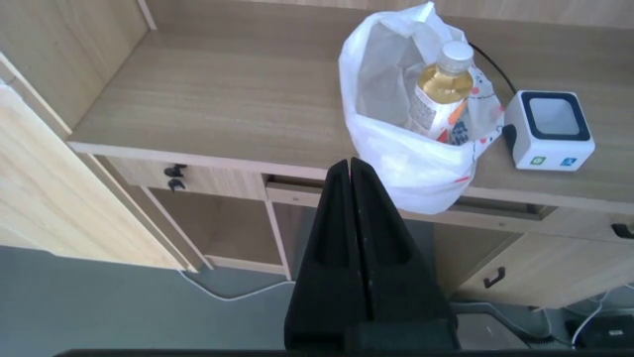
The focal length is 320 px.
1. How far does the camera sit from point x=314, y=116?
Somewhere near 58.1cm.
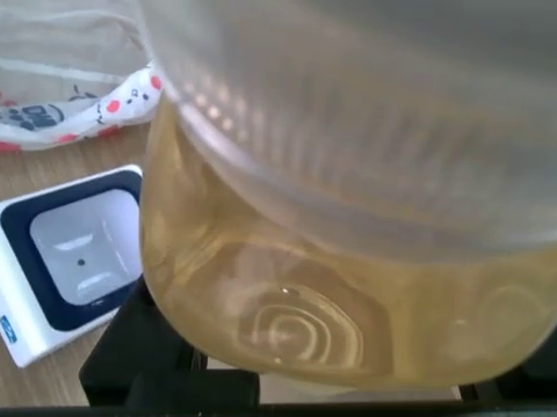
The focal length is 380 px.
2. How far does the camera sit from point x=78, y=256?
Somewhere near 25.0cm.
